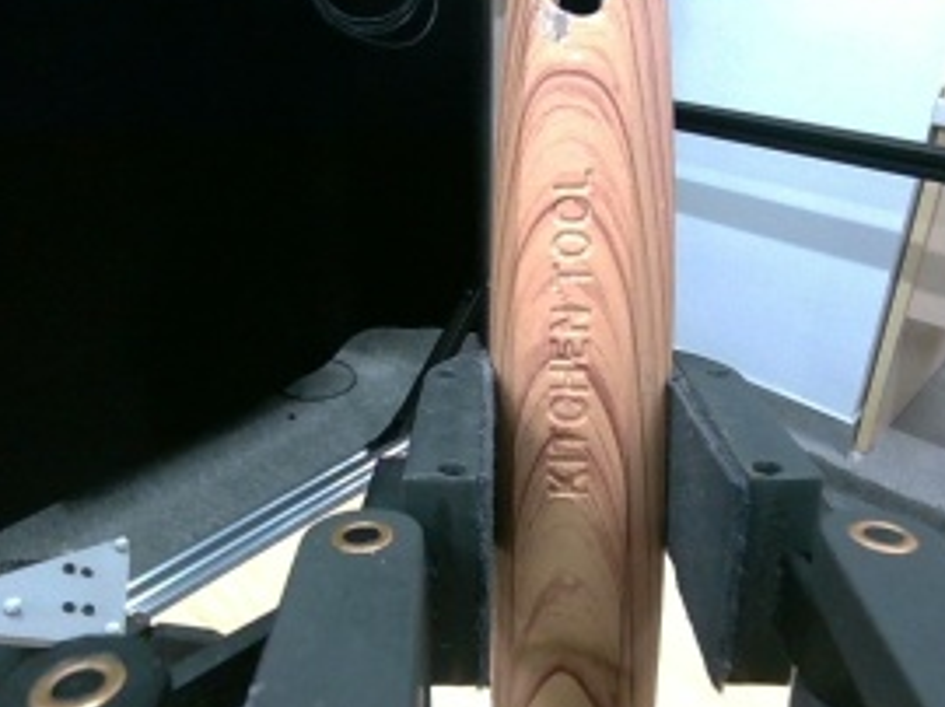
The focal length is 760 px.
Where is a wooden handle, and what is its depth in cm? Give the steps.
Location: (579, 243)
Endpoints: (495, 362), (670, 362)
Apparent size = 670 - 495 = 175 px
Real size ~ 2.2 cm
Distance from the camera = focal length * real size / apparent size = 760 * 2.2 / 175 = 9.6 cm
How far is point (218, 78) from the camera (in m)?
1.31
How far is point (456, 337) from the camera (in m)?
1.62
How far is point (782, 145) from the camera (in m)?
1.10
